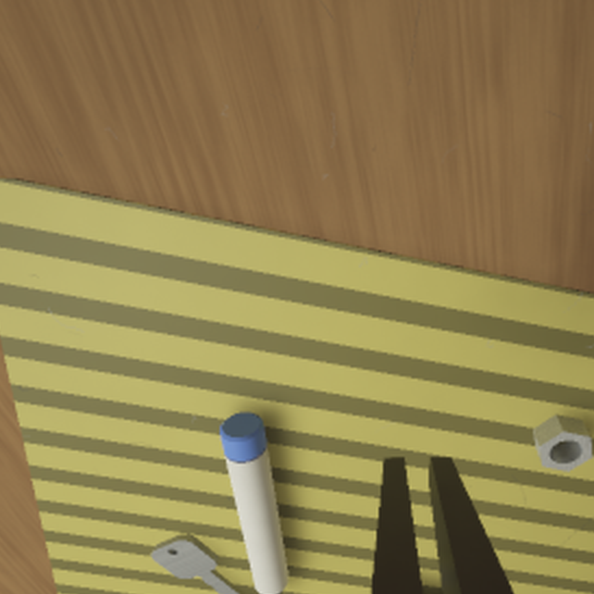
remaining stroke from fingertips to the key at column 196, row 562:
5.9 cm
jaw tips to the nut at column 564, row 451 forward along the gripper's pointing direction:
5.0 cm
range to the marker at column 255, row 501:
17.1 cm
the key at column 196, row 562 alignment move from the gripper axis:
8.1 cm to the left and 10.9 cm down
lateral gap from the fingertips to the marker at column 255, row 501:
4.8 cm to the left
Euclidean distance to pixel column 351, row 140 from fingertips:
7.9 cm
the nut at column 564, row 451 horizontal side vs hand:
right
